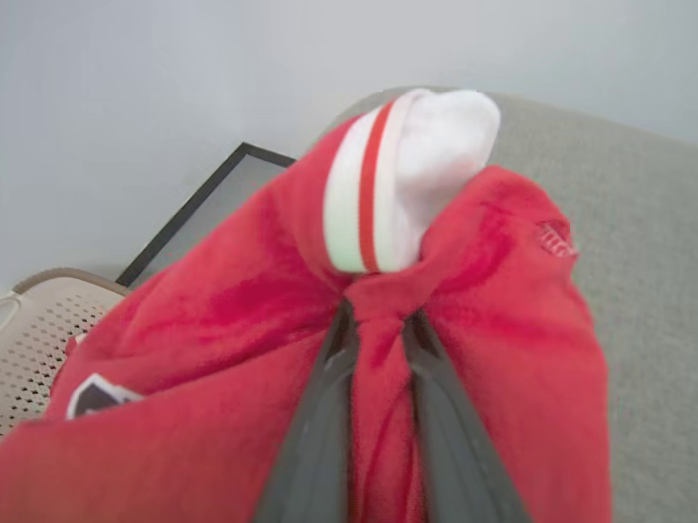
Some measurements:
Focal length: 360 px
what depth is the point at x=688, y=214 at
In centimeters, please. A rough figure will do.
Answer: 20 cm
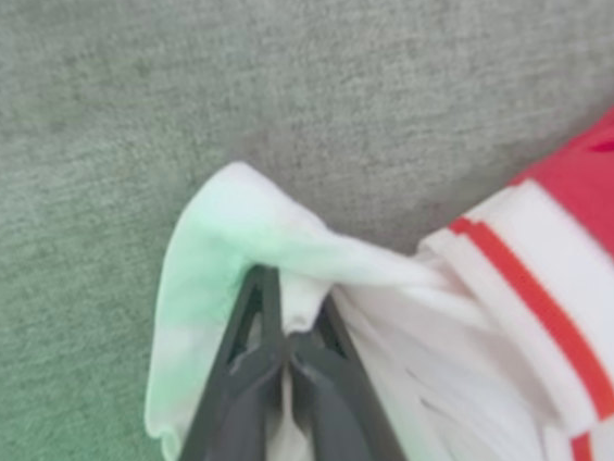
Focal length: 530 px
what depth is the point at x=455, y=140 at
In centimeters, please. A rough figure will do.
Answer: 10 cm
